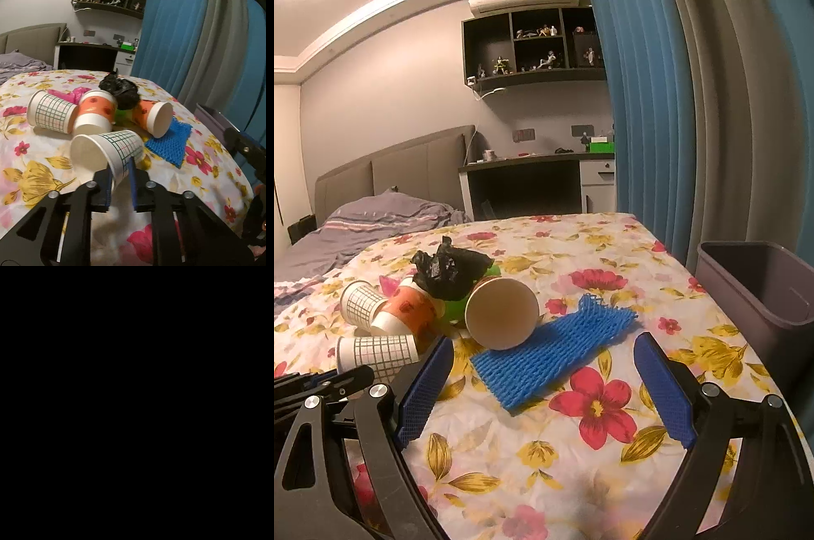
Operator: Camera-to-spot at (104, 86) range, in centimeters? Roughly is fine. Leave out the unit.
Robot: 22
Operator: From this vantage point, how far off is the pink bag located at (75, 93), in centimeters? Roughly is fine. Leave out the unit.
Robot: 23
Operator: Looking at this photo, is the black bag located at (120, 89) or the spot at (100, 208) farther from where the picture was taken?
Robot: black bag located at (120, 89)
Operator: What's the range from the camera to the spot at (127, 95), in centimeters? Roughly is fine. Leave out the unit.
Robot: 21
Operator: What's the distance from my viewpoint to the spot at (27, 191), in centimeters? Roughly is fine. Leave out the unit.
Robot: 10
Operator: Check whether the distance from the camera to the spot at (161, 159) is below 12 cm. Answer yes or no.
Robot: No.
Operator: Quick one: the spot at (173, 55) or the spot at (77, 156), which is farther out from the camera?
Robot: spot at (173, 55)
